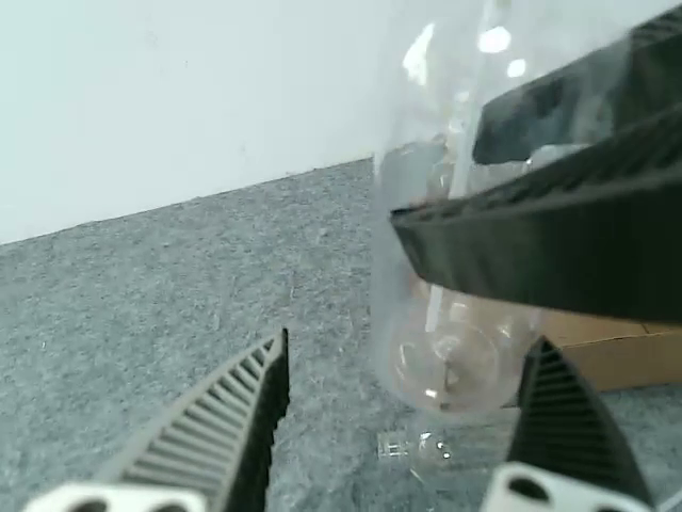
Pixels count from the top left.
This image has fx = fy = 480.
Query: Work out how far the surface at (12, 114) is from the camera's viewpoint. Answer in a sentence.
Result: Seen from the camera, the surface at (12, 114) lies at a depth of 0.398m.
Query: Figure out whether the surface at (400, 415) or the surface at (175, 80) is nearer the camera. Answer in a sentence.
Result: Between the surface at (400, 415) and the surface at (175, 80), the nearer to the camera turns out to be the surface at (400, 415).
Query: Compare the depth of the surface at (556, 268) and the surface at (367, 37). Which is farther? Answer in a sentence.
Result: Of the surface at (556, 268) and the surface at (367, 37), the one with the larger depth is the surface at (367, 37).
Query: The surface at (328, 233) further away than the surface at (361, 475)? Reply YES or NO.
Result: YES
